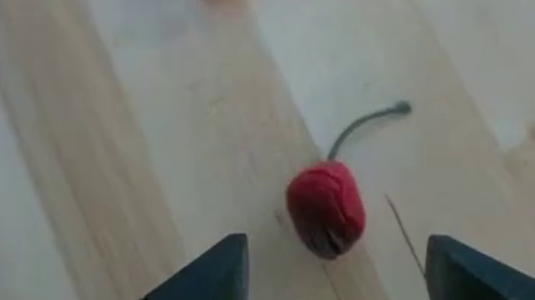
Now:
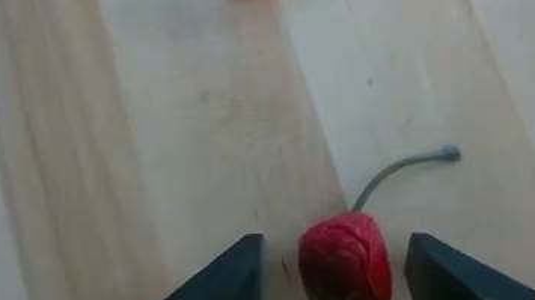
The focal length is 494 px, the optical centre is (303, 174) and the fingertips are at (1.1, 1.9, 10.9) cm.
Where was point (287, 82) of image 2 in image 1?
[261, 66]
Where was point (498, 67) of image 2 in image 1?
[433, 32]
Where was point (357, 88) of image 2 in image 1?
[321, 64]
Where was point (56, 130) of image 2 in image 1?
[72, 129]
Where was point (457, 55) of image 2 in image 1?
[398, 28]
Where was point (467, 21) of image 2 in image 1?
out of view
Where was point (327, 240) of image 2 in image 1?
[308, 183]
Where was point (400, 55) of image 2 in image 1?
[351, 32]
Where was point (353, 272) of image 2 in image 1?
[331, 206]
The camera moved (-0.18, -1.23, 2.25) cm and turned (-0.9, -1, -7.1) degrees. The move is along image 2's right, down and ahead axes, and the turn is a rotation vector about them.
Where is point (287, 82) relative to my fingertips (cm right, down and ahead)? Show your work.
Match in image 1: (261, 66)
Lens distortion: small
Corrected for the turn = (261, 66) rotated by (0.9, 1, 7.1) degrees = (284, 54)
Disparity in y = 54 - 82 = -28 px
Pixels from centre = 54 - 174 = -120 px
Depth = (focal length * move down - pixels from centre * move ahead) / disparity = (494 * (-1.23) - (-120) * 2.25) / (-28) = (-607.62 - (-270)) / (-28) = -337.62 / (-28) = 12.1 cm
Right of the camera = (x - centre x) * depth / focal length = (287 - 303) * 12.1 / 494 = -0.4 cm
Down from the camera = (y - centre y) * depth / focal length = (82 - 174) * 12.1 / 494 = -2.3 cm
Offset = (right, down, depth) - fingertips = (-0.4, -2.3, 12.1) - (1.1, 1.9, 10.9) = (-1.5, -4.2, 1.2) cm
Between the fingers? no
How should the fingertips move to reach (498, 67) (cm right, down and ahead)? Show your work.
Match in image 1: (433, 32)
Lens distortion: small
Corrected for the turn = (433, 32) rotated by (0.9, 1, 7.1) degrees = (460, 41)
Disparity in x = 460 - 498 = -38 px
Pixels from centre = 460 - 303 = 157 px
Depth = (focal length * move right - pixels from centre * move ahead) / disparity = (494 * (-0.18) - 157 * 2.25) / (-38) = (-88.92 - 353.25) / (-38) = -442.17 / (-38) = 11.6 cm
Right of the camera = (x - centre x) * depth / focal length = (498 - 303) * 11.6 / 494 = 4.6 cm
Down from the camera = (y - centre y) * depth / focal length = (67 - 174) * 11.6 / 494 = -2.5 cm
Offset = (right, down, depth) - fingertips = (4.6, -2.5, 11.6) - (1.1, 1.9, 10.9) = (3.5, -4.4, 0.7) cm
Between the fingers? no
